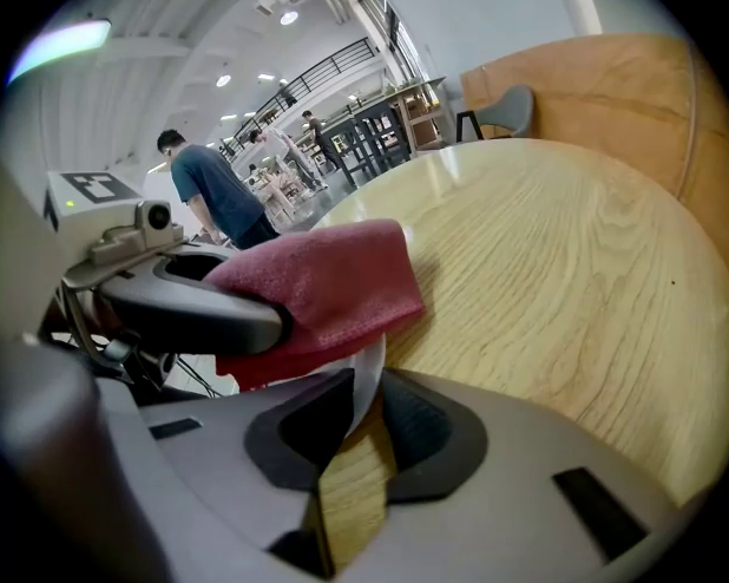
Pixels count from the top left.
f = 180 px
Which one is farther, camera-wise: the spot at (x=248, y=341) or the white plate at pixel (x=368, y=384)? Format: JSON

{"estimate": "white plate at pixel (x=368, y=384)"}

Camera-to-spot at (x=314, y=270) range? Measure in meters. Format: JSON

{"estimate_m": 0.095}

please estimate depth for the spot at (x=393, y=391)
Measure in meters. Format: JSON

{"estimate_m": 0.094}

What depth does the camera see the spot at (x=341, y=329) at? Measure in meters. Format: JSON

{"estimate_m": 0.100}

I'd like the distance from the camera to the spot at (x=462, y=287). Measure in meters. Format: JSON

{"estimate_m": 0.119}

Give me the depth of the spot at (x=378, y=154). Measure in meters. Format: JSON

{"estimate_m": 1.896}

